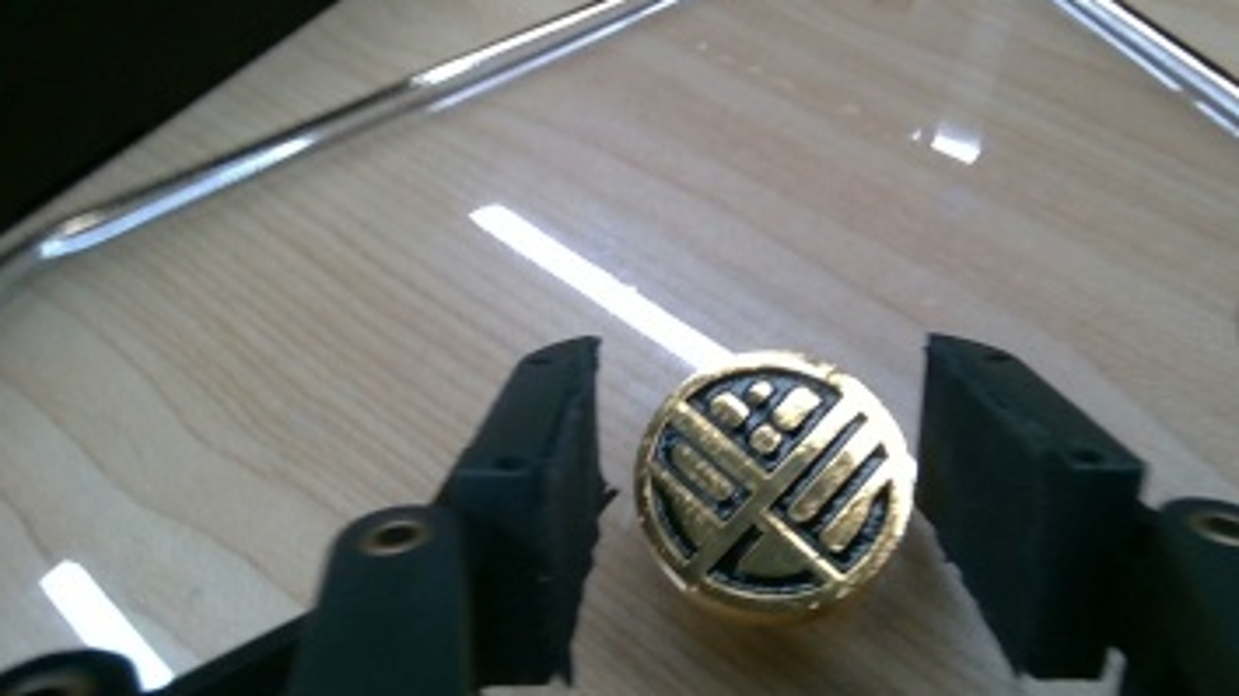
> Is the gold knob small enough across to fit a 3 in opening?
Yes
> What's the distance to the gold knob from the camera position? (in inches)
3.5
